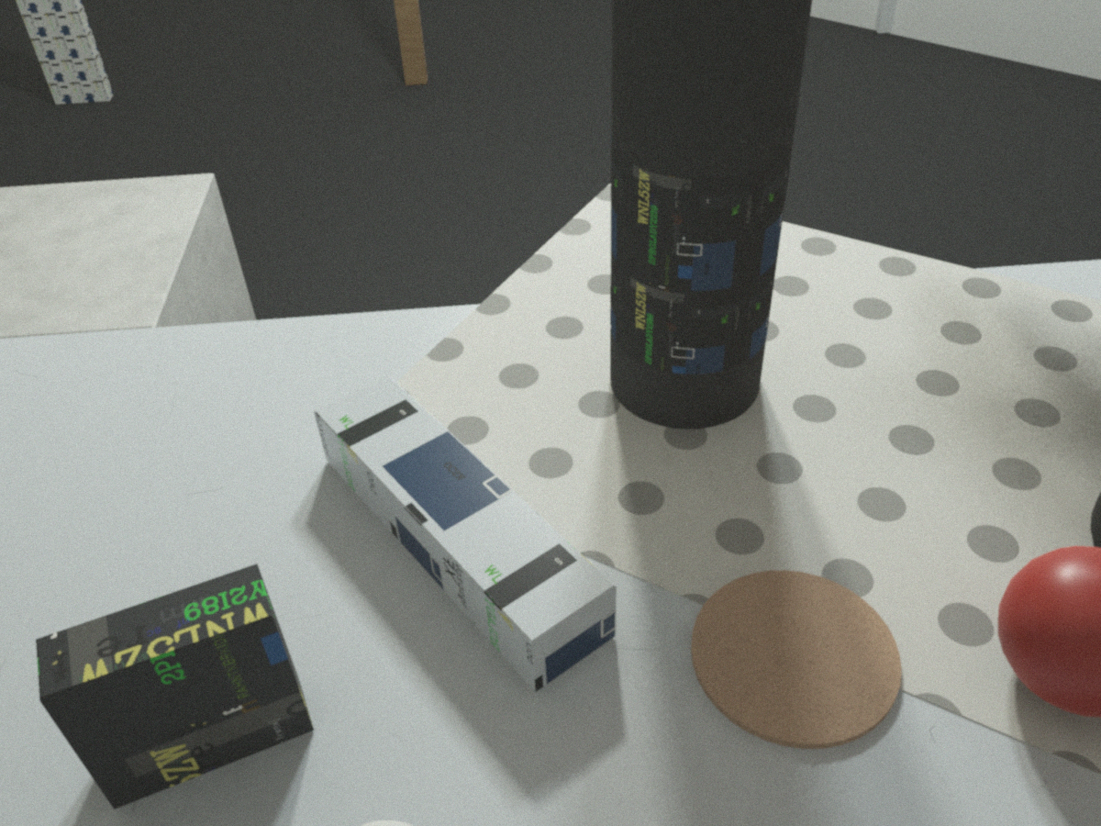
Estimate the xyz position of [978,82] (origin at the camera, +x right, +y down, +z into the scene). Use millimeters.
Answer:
(1288, -995, 2968)

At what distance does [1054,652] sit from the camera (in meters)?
0.383

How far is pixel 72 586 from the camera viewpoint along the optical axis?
1.591ft

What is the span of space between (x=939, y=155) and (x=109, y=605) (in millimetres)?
2615

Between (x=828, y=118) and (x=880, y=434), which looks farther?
(x=828, y=118)

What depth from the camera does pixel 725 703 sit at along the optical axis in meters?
0.418

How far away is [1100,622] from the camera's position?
14.80 inches

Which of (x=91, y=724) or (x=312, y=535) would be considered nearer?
(x=91, y=724)

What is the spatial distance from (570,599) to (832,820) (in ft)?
0.438

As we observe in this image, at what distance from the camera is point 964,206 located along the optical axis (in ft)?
7.995

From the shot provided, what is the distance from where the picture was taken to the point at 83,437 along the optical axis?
22.31 inches

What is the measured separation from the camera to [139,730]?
0.374m

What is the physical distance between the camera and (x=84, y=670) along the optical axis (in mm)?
352

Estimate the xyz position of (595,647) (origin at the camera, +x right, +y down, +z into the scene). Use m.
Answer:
(0.020, 0.105, 0.443)

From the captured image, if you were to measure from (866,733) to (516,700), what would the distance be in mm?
147

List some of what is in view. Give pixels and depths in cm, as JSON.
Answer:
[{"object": "coaster", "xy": [795, 659], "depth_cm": 43.3}]

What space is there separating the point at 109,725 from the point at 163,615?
0.045 metres

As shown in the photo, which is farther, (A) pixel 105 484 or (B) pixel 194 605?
(A) pixel 105 484
